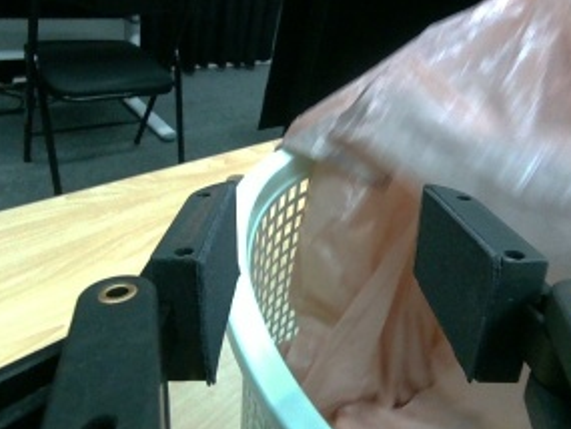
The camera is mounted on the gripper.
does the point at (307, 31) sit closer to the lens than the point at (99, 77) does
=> No
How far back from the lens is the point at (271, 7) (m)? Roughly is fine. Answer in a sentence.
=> Measured from the camera, the point at (271, 7) is 2.6 m away.
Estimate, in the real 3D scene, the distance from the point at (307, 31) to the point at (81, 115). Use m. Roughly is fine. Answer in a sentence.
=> The distance of the point at (307, 31) from the point at (81, 115) is about 1.0 m.
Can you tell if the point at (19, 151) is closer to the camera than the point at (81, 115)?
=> Yes
